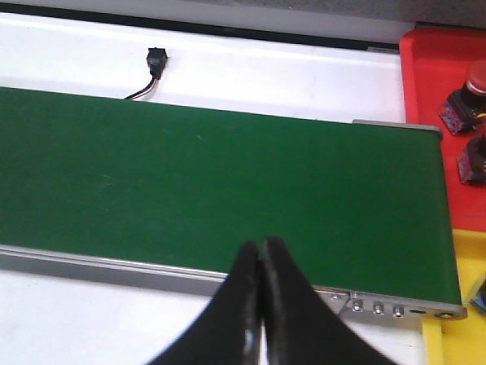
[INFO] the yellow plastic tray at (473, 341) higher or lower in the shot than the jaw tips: lower
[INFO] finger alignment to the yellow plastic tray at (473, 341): 0.169 m to the right and 0.179 m down
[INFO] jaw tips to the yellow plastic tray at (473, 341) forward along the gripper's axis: 0.157 m
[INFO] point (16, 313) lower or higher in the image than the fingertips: lower
